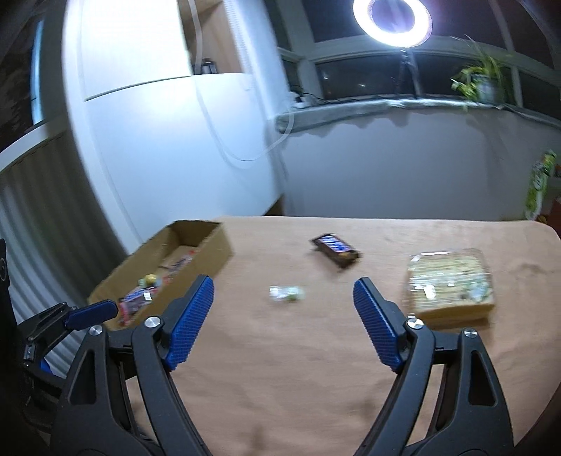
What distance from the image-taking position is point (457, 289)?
169 mm

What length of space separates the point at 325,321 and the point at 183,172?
45.3 cm

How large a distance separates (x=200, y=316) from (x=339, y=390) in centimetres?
15.7

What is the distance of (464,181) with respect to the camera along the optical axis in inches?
22.20

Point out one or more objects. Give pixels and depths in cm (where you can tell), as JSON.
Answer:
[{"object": "small pale candy", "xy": [286, 293], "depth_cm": 28.1}, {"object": "tan counter", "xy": [315, 386], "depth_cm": 16.1}, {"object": "clear-wrapped cracker pack", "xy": [450, 282]}, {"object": "dark chocolate bar", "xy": [336, 250], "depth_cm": 30.2}, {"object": "cardboard box", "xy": [210, 254], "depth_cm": 33.3}]

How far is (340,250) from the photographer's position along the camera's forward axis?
29.8cm

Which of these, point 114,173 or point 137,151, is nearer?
point 114,173

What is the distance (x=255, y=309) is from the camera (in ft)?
0.88

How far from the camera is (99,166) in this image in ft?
0.93

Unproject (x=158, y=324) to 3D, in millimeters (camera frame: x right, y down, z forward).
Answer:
(-49, 40, 69)

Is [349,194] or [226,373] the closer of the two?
[226,373]

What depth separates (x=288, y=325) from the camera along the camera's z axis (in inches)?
9.23

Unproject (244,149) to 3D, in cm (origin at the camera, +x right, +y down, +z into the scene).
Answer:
(-12.2, -24.3, 69.2)

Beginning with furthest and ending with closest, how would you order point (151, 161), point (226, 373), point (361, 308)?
point (151, 161)
point (226, 373)
point (361, 308)

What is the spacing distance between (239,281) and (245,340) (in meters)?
0.11

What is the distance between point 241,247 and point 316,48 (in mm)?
1444

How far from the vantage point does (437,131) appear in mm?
534

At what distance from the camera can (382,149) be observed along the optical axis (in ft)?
2.17
